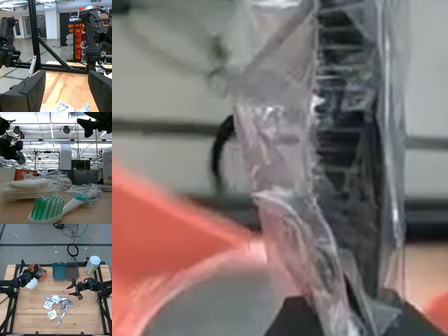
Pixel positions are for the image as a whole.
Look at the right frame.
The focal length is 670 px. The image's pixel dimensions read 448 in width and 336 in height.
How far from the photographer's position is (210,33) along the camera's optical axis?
2.176 meters

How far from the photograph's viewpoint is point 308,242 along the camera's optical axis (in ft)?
0.300

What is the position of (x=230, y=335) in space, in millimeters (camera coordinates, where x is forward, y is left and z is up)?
(210, 16, -53)

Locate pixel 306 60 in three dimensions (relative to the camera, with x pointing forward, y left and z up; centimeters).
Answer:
(9.4, -0.4, 1.5)

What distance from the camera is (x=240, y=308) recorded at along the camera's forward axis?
217mm

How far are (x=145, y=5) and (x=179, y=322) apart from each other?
210.3 cm

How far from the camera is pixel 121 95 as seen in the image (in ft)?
5.893

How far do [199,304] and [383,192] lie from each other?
0.453 feet

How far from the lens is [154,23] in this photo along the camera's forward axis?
212.8cm

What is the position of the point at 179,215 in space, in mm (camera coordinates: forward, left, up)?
(247, 37, -18)

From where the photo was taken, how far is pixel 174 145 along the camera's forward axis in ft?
5.573

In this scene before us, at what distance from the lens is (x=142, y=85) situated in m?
1.855

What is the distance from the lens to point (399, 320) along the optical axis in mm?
90

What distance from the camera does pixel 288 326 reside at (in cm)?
8.7
